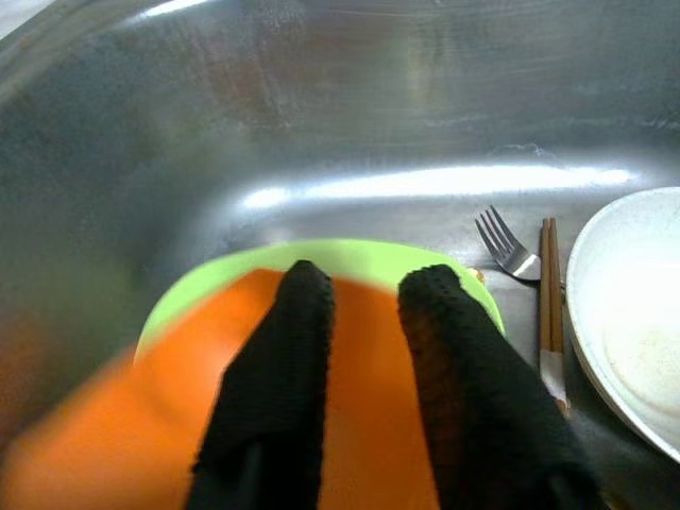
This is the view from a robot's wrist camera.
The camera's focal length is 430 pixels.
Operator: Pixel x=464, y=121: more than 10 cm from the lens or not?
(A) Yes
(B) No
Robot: (A)
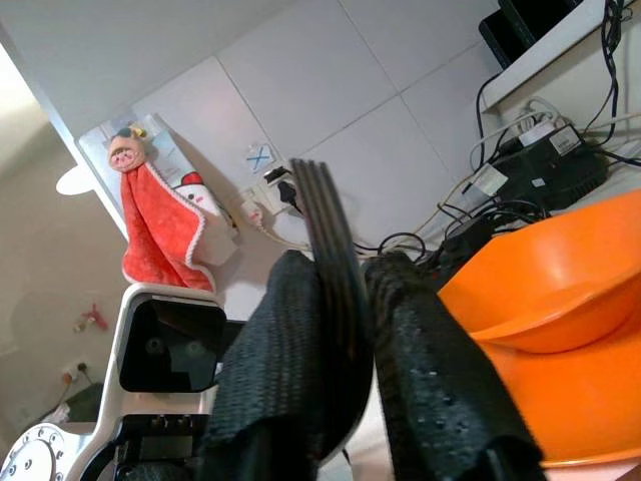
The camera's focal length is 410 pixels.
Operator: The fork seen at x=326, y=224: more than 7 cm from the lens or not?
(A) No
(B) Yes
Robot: (B)
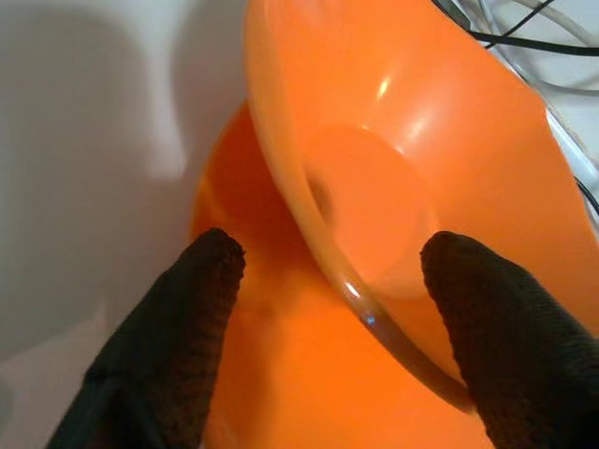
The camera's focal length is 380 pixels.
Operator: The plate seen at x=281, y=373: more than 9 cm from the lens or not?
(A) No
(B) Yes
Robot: (B)
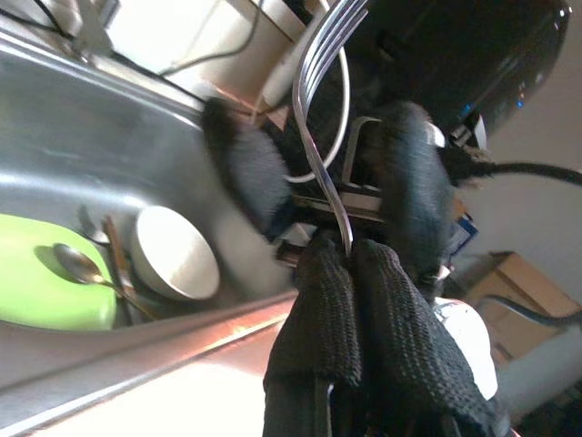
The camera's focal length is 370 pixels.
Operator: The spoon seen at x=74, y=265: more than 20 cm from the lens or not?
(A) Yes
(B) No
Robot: (A)
